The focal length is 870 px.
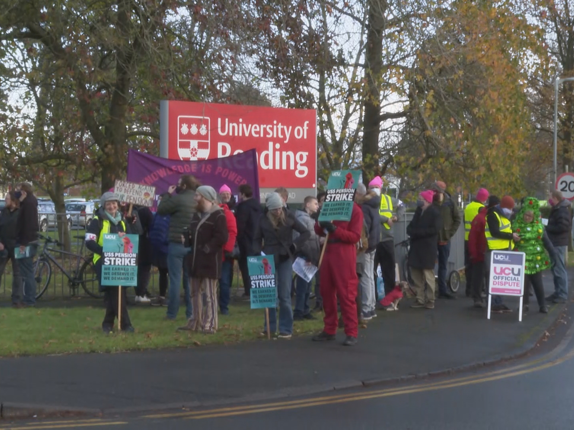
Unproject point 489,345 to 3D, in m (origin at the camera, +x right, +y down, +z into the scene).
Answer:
(2.50, 1.62, 10.77)

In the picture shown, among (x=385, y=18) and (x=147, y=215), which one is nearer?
(x=147, y=215)

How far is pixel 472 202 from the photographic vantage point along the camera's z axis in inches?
641

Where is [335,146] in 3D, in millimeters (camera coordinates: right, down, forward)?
(1231, -1764, 22275)

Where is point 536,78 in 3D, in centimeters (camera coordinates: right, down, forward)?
(902, -494, 3154)

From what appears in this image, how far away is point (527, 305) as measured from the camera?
551 inches

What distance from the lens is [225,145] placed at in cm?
1471

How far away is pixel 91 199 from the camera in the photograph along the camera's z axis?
26.6 m

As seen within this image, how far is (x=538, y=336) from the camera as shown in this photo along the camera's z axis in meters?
11.6

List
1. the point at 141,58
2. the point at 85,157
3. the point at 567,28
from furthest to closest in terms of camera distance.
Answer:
1. the point at 567,28
2. the point at 85,157
3. the point at 141,58

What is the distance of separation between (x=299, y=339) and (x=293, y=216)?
62.2 inches

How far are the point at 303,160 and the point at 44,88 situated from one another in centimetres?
800

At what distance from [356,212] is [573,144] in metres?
29.6

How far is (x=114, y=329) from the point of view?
11.0 metres

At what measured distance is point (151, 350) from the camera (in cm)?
983

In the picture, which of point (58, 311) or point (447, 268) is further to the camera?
point (447, 268)

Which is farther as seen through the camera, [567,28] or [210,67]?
[567,28]

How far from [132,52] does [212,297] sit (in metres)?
7.34

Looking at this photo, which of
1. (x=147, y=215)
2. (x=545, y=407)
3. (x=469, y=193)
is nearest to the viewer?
(x=545, y=407)

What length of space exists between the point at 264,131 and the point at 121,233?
480 centimetres

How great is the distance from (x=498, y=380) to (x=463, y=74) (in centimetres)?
1279

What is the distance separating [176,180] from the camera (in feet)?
45.2

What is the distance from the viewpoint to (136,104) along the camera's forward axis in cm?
2075
